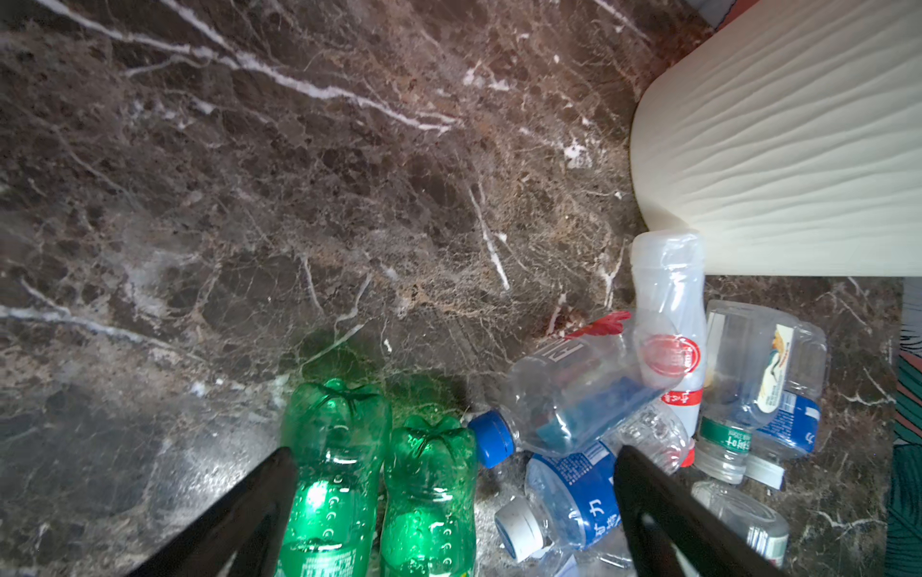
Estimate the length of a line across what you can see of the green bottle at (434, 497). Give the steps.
True span: about 5.1 cm
Edges: (388, 496), (473, 498)
Apparent span = sqrt((473 - 388)^2 + (498 - 496)^2) = 85 px
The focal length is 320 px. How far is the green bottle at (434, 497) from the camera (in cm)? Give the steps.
Distance from the camera = focal length * true span / apparent span = 320 * 5.1 / 85 = 19.2 cm
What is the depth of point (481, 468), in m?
0.258
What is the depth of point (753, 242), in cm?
26.7
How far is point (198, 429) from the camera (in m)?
0.193
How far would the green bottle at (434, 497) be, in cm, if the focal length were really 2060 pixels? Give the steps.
Distance from the camera = focal length * true span / apparent span = 2060 * 5.1 / 85 = 123.6 cm
